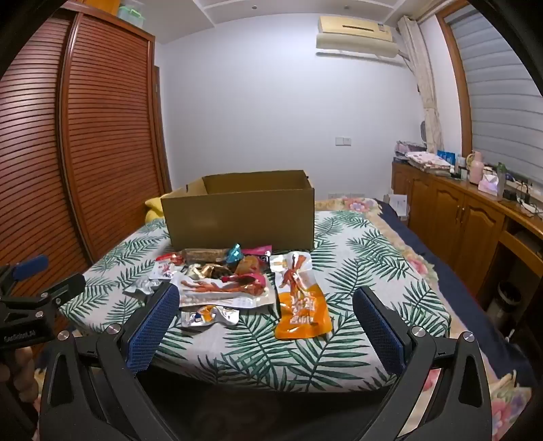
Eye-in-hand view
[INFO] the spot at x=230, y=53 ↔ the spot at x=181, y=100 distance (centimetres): 75.3
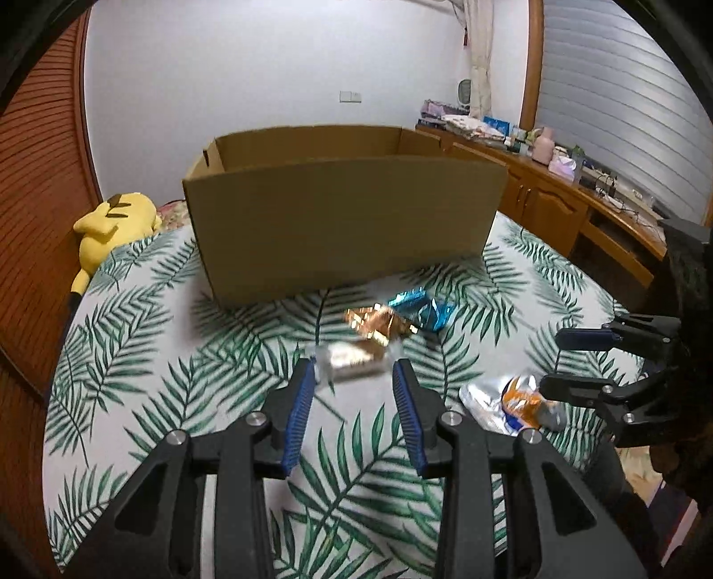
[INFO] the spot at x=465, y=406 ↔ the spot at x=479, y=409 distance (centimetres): 1.1
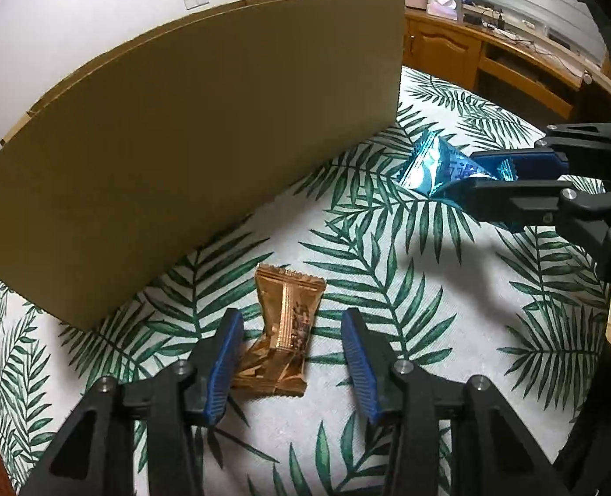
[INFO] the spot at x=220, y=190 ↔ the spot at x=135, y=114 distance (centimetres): 6.8
